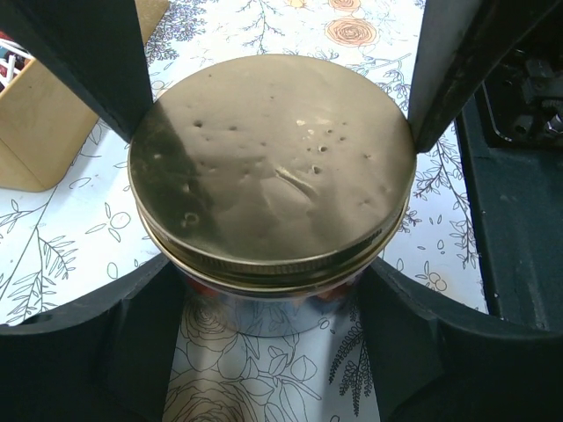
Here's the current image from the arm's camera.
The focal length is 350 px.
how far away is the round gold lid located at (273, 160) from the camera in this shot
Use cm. 9.4 cm
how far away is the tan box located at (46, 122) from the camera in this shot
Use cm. 15.9 cm
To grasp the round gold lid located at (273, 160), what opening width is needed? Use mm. 78 mm
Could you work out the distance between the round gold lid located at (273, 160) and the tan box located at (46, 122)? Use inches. 5.0 in
